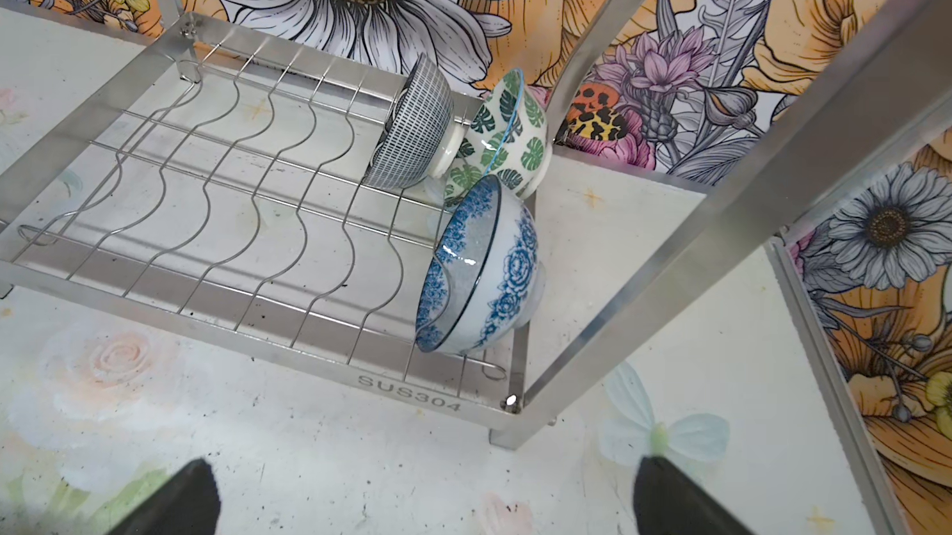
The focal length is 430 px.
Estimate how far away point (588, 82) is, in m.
0.48
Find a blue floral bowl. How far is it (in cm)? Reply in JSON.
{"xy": [483, 290], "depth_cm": 23.3}
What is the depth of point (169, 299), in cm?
32.9
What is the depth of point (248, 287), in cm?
34.5
